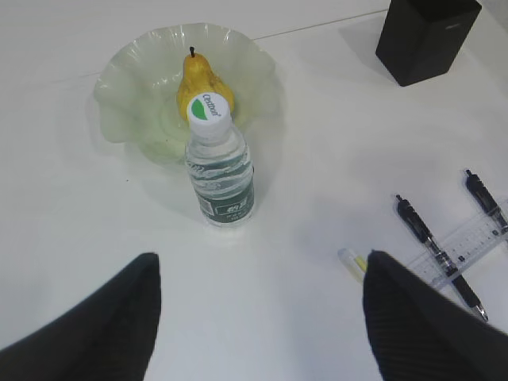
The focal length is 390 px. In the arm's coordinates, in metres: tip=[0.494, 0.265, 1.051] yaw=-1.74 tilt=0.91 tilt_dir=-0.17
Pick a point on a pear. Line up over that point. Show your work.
Pear: at (200, 79)
Going straight down, the gripper lands at: (257, 368)
Error right in the picture: about -0.066 m
Error up in the picture: about 0.287 m
Picture right, in the arm's axes = (cos(yaw), sin(yaw)) = (cos(-1.74), sin(-1.74)) = (-0.168, -0.986)
Picture up, in the arm's axes = (-sin(yaw), cos(yaw)) = (0.986, -0.168)
Move = error right * picture right + error up * picture up = -0.066 * (-0.168, -0.986) + 0.287 * (0.986, -0.168) = (0.294, 0.017) m
Target = tip + move = (0.494, 0.265) + (0.294, 0.017) = (0.788, 0.282) m
Length of the move = sqrt(0.294^2 + 0.017^2) = 0.294 m
Lined up before the move (within 0.02 m)? 0.294 >= 0.02, so no
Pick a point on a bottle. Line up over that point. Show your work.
Bottle: at (217, 156)
Going straight down, the gripper lands at: (257, 368)
Error right in the picture: about -0.033 m
Error up in the picture: about 0.141 m
Picture right, in the arm's axes = (cos(yaw), sin(yaw)) = (cos(-1.74), sin(-1.74)) = (-0.168, -0.986)
Picture up, in the arm's axes = (-sin(yaw), cos(yaw)) = (0.986, -0.168)
Move = error right * picture right + error up * picture up = -0.033 * (-0.168, -0.986) + 0.141 * (0.986, -0.168) = (0.145, 0.009) m
Target = tip + move = (0.494, 0.265) + (0.145, 0.009) = (0.639, 0.274) m
Length of the move = sqrt(0.145^2 + 0.009^2) = 0.145 m
Lined up before the move (within 0.02 m)? 0.145 >= 0.02, so no
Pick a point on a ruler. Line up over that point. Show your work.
Ruler: at (473, 240)
Going straight down, the gripper lands at: (257, 368)
Error right in the picture: about 0.223 m
Error up in the picture: about 0.122 m
Picture right, in the arm's axes = (cos(yaw), sin(yaw)) = (cos(-1.74), sin(-1.74)) = (-0.168, -0.986)
Picture up, in the arm's axes = (-sin(yaw), cos(yaw)) = (0.986, -0.168)
Move = error right * picture right + error up * picture up = 0.223 * (-0.168, -0.986) + 0.122 * (0.986, -0.168) = (0.083, -0.240) m
Target = tip + move = (0.494, 0.265) + (0.083, -0.240) = (0.577, 0.025) m
Length of the move = sqrt(0.083^2 + (-0.240)^2) = 0.254 m
Lined up before the move (within 0.02 m)? 0.254 >= 0.02, so no
